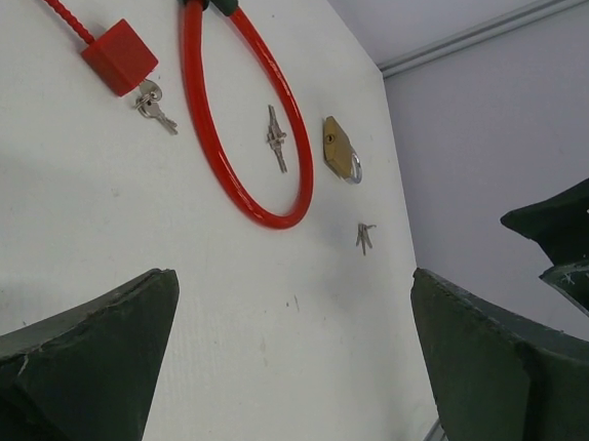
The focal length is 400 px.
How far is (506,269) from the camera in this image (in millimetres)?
756

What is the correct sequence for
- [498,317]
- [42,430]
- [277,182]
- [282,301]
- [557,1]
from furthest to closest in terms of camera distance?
[557,1], [277,182], [282,301], [498,317], [42,430]

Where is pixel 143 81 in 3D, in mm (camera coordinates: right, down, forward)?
(-98, -90, 261)

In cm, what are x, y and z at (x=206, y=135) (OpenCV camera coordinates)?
(-6.5, -6.2, 29.7)

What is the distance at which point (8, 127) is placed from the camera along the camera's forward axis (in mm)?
184

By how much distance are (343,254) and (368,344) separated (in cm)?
11.8

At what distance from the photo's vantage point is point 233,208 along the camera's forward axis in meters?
0.32

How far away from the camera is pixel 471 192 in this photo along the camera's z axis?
0.80m

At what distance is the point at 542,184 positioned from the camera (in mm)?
744

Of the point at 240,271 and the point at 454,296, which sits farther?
the point at 240,271

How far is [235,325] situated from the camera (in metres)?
0.29

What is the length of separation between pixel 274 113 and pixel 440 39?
1.959ft

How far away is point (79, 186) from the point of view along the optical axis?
8.19 inches

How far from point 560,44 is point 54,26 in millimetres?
855

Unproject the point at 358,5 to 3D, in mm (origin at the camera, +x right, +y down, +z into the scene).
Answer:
(112, -375, 706)

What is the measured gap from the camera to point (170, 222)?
258 mm

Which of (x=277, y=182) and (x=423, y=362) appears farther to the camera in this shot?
(x=423, y=362)

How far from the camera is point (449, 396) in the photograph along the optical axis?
0.362ft

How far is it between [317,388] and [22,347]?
336 mm

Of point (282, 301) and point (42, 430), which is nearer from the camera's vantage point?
point (42, 430)

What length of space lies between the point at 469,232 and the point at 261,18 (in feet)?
1.89

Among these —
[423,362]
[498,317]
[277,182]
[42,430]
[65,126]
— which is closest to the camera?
[42,430]

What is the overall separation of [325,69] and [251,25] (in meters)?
0.21
